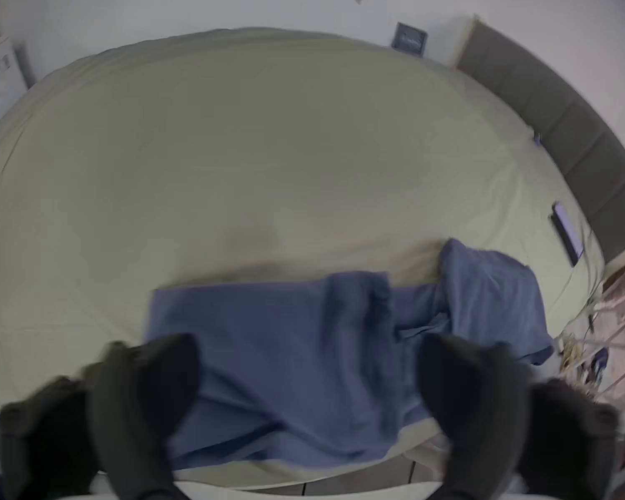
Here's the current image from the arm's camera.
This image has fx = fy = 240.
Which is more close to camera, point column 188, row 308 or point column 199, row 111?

Point column 188, row 308

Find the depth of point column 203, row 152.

Approx. 11.0 inches

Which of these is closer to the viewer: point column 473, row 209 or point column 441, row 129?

Point column 473, row 209

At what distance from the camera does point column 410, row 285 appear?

Approx. 9.7 inches

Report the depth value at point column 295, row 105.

Approx. 14.3 inches

